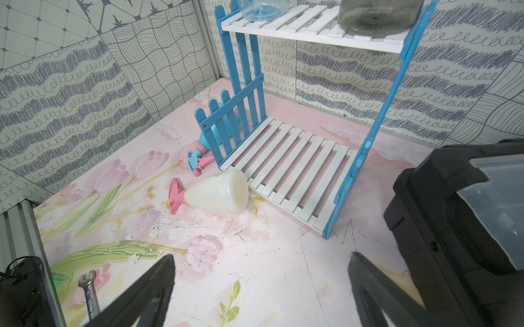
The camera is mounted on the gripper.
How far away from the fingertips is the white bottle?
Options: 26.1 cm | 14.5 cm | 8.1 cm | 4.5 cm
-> 26.1 cm
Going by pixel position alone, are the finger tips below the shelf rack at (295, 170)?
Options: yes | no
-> yes
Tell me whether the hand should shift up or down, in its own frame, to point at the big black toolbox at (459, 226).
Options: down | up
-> down
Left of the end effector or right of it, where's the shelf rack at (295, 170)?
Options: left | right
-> right
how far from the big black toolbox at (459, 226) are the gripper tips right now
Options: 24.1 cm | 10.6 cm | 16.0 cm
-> 24.1 cm
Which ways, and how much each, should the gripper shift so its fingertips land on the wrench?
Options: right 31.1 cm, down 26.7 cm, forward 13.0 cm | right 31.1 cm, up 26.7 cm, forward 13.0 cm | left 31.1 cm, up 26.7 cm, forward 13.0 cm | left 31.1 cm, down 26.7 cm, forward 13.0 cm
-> left 31.1 cm, down 26.7 cm, forward 13.0 cm
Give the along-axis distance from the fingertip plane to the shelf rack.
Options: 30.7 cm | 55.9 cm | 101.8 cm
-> 30.7 cm
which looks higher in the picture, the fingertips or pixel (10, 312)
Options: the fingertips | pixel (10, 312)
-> the fingertips
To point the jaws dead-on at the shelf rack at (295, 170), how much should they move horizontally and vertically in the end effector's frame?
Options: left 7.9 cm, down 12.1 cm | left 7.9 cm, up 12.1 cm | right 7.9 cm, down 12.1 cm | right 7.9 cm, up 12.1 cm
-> right 7.9 cm, down 12.1 cm
